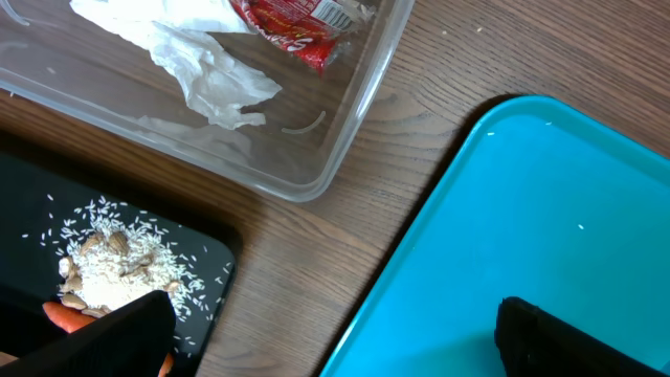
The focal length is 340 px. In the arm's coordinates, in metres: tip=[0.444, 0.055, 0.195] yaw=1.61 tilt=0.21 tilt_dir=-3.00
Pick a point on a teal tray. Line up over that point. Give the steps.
Teal tray: pixel (540, 226)
Where the gripper would land: (341, 170)
Offset right in the image ≈ 0.172 m
Offset up in the image ≈ -0.046 m
Image right, in the arm's axes = (cos(yaw), sin(yaw)) = (cos(1.61), sin(1.61)) = (-0.039, 0.999)
Image up, in the arm's axes = (-sin(yaw), cos(yaw)) = (-0.999, -0.039)
Move = offset right × image right + offset up × image up = 0.172 × (-0.039, 0.999) + (-0.046) × (-0.999, -0.039) = (0.039, 0.174) m
Goal = tip + move = (0.444, 0.055) + (0.039, 0.174) = (0.483, 0.229) m
Distance to move = √(0.039² + 0.174²) = 0.178 m
Lined up already (within 0.02 m)? 0.178 ≥ 0.02, so no
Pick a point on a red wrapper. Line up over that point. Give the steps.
Red wrapper: pixel (304, 25)
Where the gripper would land: (341, 170)
Offset right in the image ≈ -0.025 m
Offset up in the image ≈ 0.105 m
Image right, in the arm's axes = (cos(yaw), sin(yaw)) = (cos(1.61), sin(1.61)) = (-0.039, 0.999)
Image up, in the arm's axes = (-sin(yaw), cos(yaw)) = (-0.999, -0.039)
Move = offset right × image right + offset up × image up = -0.025 × (-0.039, 0.999) + 0.105 × (-0.999, -0.039) = (-0.104, -0.029) m
Goal = tip + move = (0.444, 0.055) + (-0.104, -0.029) = (0.340, 0.026) m
Distance to move = √((-0.104)² + (-0.029)²) = 0.108 m
Lined up already (within 0.02 m)? 0.108 ≥ 0.02, so no
